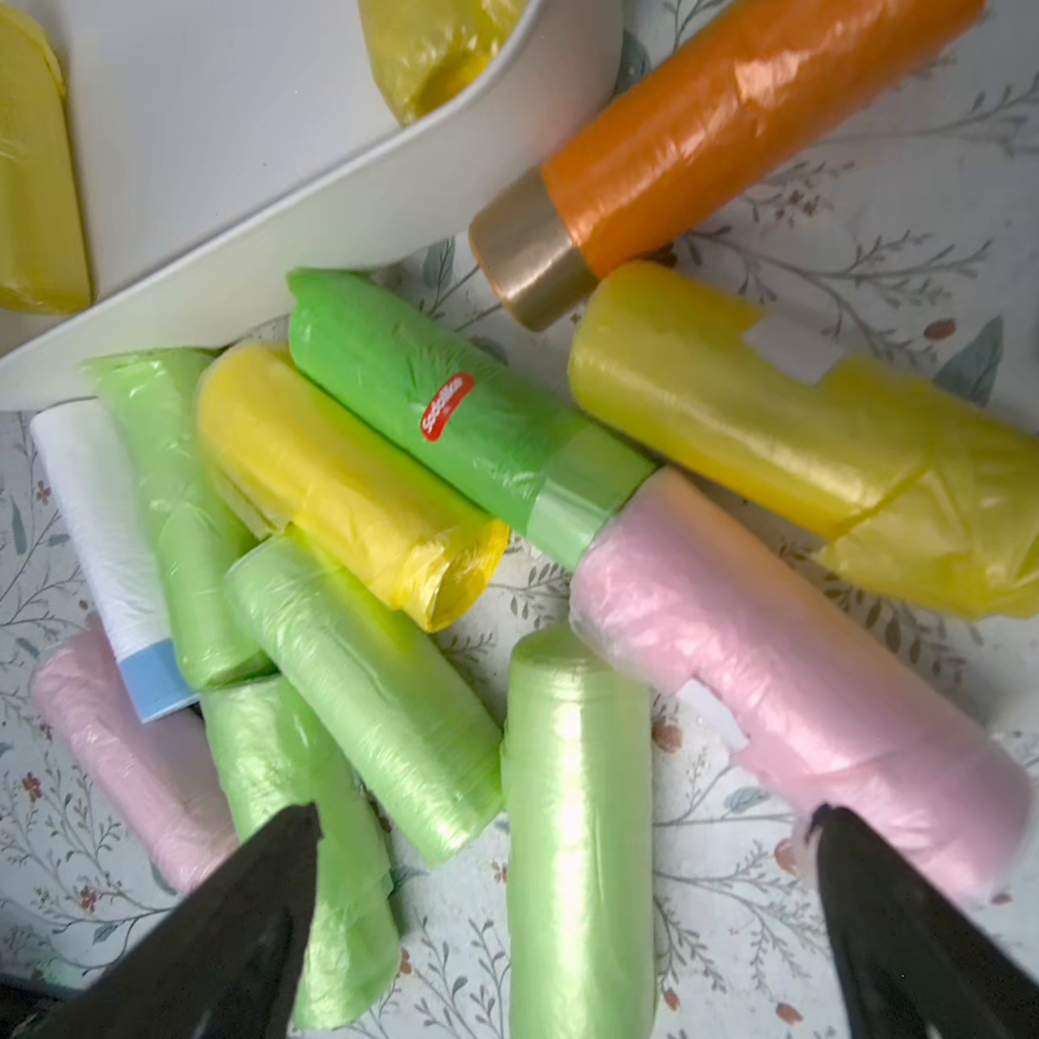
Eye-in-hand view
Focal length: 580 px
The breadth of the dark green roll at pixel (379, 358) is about 1.7 in.
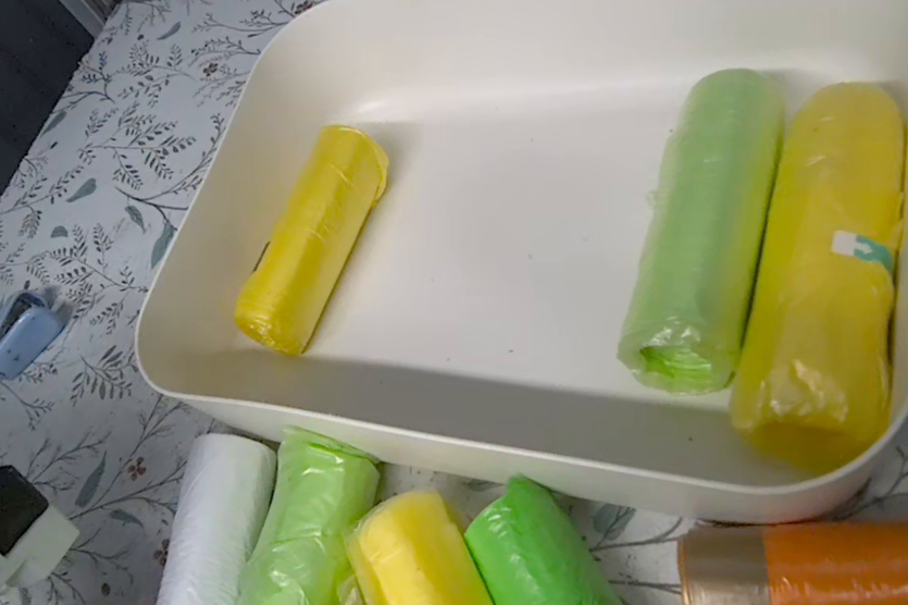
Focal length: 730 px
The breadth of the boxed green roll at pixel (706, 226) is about 1.9 in.
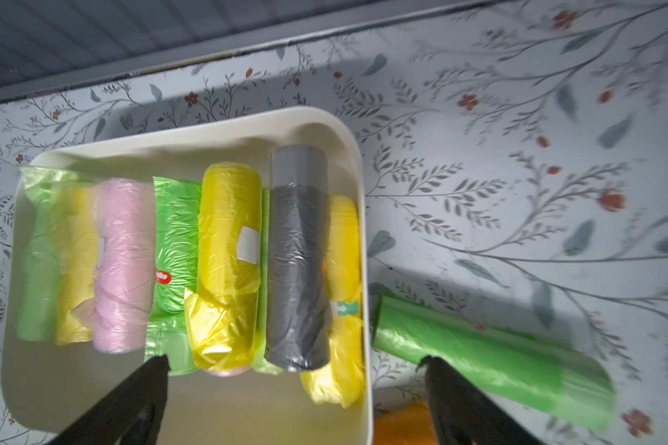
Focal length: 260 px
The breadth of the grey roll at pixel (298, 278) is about 1.6 in.
